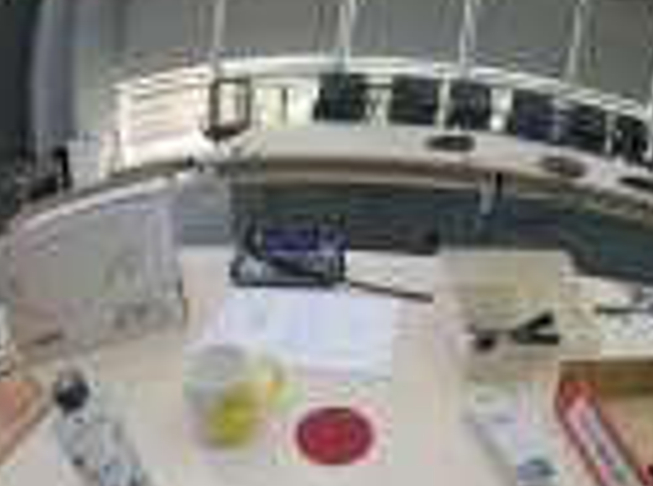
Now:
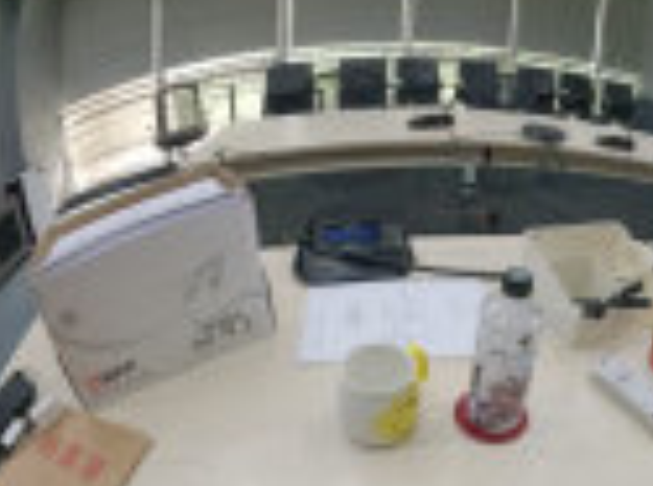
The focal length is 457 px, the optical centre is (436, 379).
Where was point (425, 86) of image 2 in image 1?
[477, 111]
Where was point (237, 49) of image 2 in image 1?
[295, 51]
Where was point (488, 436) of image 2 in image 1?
[321, 455]
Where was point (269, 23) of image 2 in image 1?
[329, 29]
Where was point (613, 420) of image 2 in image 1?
[472, 465]
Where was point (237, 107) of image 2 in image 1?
[289, 107]
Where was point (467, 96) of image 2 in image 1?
[513, 126]
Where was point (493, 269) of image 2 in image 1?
[421, 290]
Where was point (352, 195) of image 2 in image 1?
[365, 209]
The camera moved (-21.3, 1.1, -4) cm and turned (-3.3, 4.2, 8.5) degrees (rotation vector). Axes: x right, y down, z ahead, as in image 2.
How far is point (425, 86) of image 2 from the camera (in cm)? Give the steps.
In image 1: (477, 111)
Lens distortion: too large to triangulate
Depth ≈ 419.6 cm
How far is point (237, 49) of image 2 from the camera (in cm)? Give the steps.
In image 1: (295, 51)
Lens distortion: too large to triangulate
Depth ≈ 344.0 cm
